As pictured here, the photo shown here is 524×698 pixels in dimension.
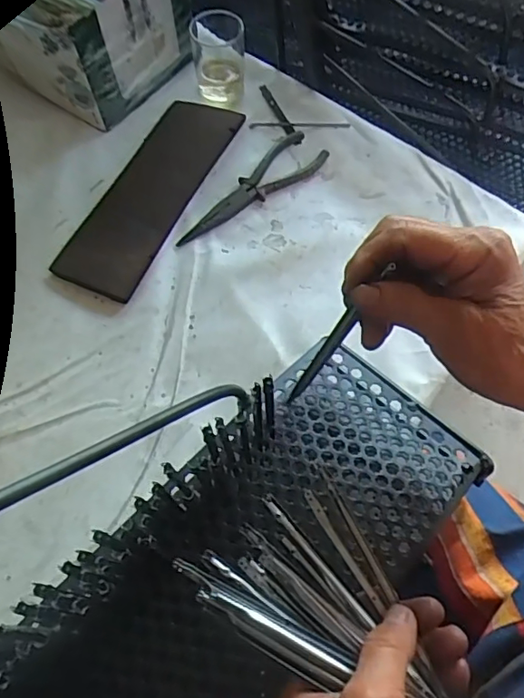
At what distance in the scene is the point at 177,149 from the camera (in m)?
0.58

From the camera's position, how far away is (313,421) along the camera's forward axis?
0.37 meters

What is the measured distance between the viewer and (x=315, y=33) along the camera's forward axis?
26.35 inches

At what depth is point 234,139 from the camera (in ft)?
1.98

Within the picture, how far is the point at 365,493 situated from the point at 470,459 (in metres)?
0.08

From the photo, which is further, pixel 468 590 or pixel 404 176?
pixel 404 176

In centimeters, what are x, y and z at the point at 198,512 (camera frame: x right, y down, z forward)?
(-3.9, 10.1, 34.1)

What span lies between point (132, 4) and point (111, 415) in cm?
41.4

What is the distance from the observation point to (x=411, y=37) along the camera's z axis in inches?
23.64

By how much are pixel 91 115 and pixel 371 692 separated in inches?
23.57

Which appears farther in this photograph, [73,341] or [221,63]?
[221,63]

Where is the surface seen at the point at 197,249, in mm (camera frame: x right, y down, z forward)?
(-63, -97, 542)

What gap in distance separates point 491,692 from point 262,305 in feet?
1.10

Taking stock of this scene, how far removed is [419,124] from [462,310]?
0.56 metres

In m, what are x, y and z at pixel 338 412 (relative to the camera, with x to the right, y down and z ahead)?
(0.052, 0.044, 0.379)

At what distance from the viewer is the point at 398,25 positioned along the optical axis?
0.62 meters

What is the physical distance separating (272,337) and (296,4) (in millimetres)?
412

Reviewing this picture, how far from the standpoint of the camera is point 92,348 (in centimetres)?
49.0

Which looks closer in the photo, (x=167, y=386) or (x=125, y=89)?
(x=167, y=386)

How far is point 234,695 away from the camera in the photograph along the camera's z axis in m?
0.29

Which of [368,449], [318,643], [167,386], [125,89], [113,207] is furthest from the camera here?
[125,89]

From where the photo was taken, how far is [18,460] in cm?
44.1

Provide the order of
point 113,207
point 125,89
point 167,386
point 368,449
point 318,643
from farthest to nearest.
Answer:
point 125,89 → point 113,207 → point 167,386 → point 368,449 → point 318,643
